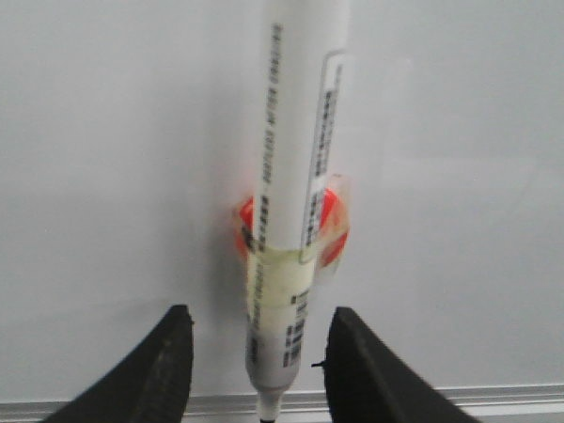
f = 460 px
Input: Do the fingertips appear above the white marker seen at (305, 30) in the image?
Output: No.
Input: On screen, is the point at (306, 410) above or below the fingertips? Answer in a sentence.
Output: The point at (306, 410) appears below the fingertips in the frame.
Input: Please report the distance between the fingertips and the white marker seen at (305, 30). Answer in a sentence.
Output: The gap from the gripper tips to the white marker seen at (305, 30) is around 0.073 m.
